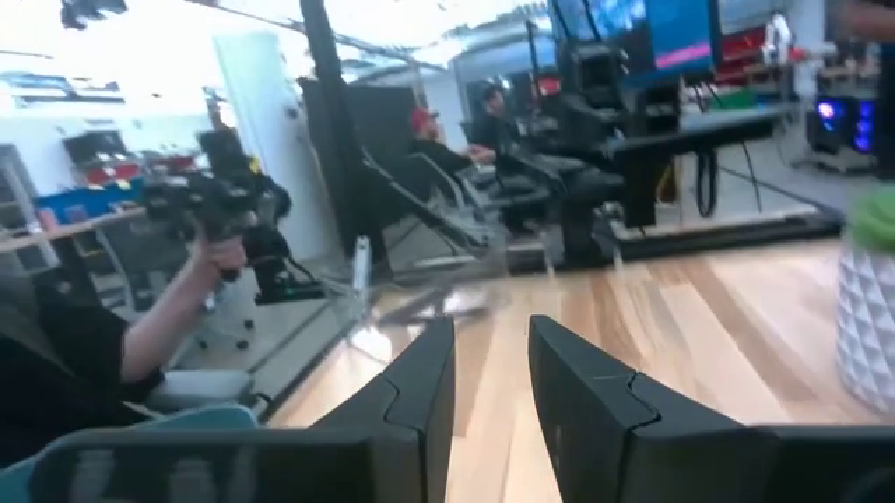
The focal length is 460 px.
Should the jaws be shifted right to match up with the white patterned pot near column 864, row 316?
Yes.
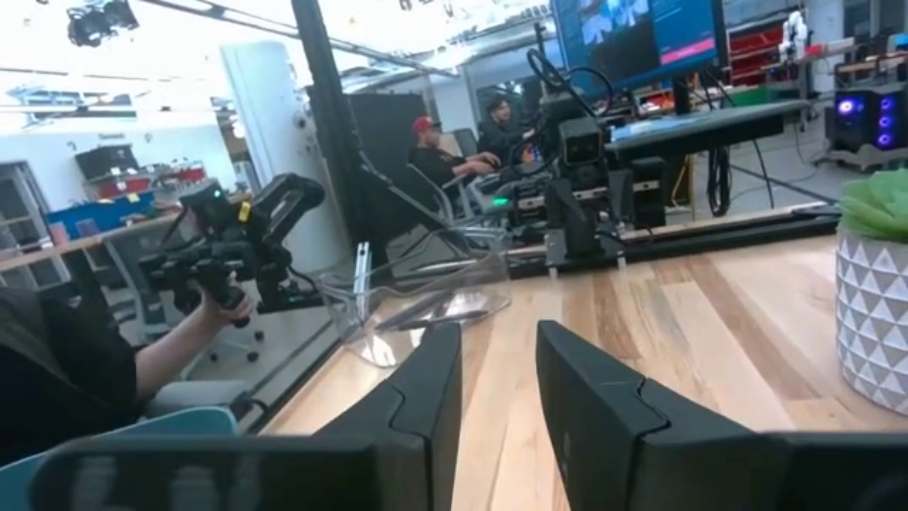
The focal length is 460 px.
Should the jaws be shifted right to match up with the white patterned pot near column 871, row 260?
Yes.
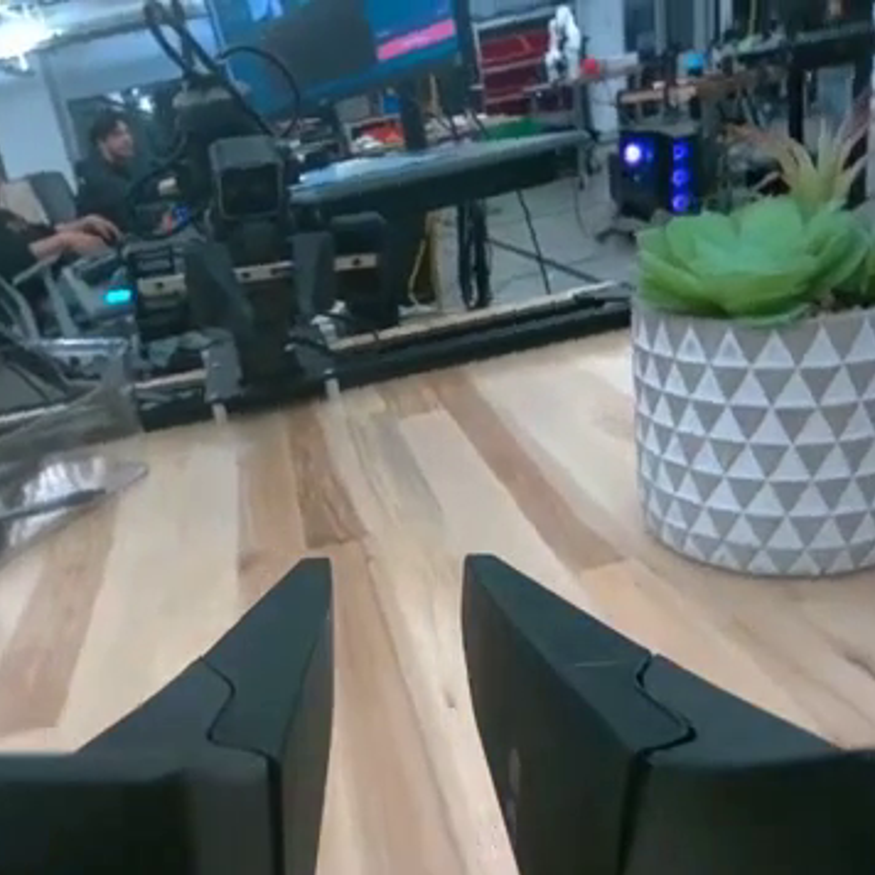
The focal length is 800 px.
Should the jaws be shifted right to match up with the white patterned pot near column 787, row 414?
Yes.
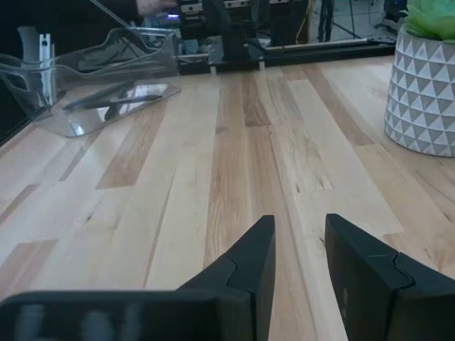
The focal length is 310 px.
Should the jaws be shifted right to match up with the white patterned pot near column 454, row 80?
Yes.
